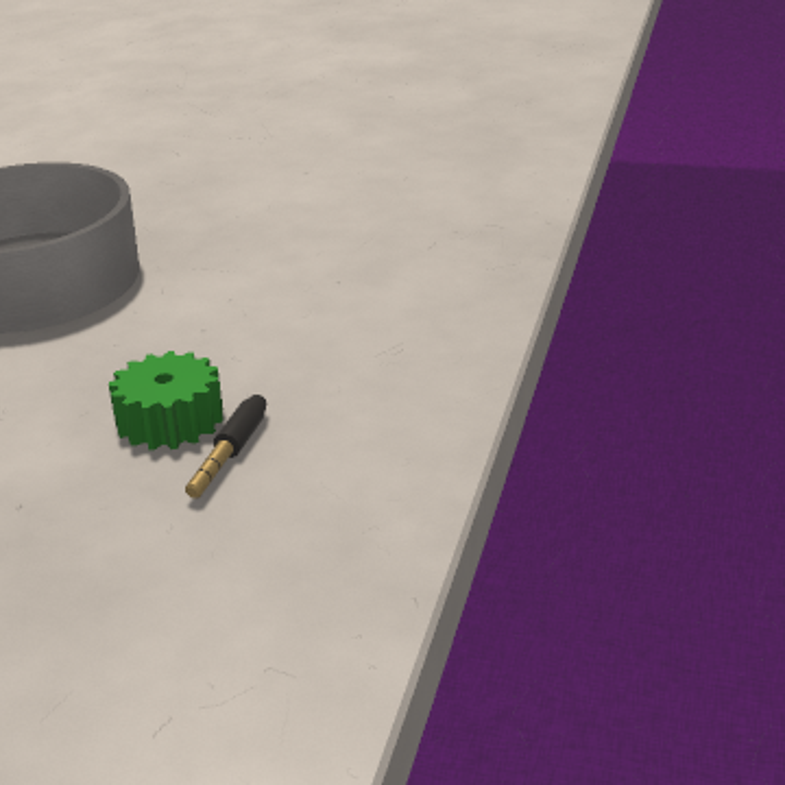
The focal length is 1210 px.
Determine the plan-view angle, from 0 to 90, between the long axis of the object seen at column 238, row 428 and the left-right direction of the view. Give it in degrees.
73
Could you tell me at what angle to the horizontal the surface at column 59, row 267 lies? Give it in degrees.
89
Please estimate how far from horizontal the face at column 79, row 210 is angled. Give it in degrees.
89
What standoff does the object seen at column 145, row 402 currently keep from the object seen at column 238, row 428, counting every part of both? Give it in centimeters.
0.6
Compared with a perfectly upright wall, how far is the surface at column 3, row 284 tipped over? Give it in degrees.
1
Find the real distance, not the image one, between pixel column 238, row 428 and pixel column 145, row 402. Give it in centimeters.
3.6
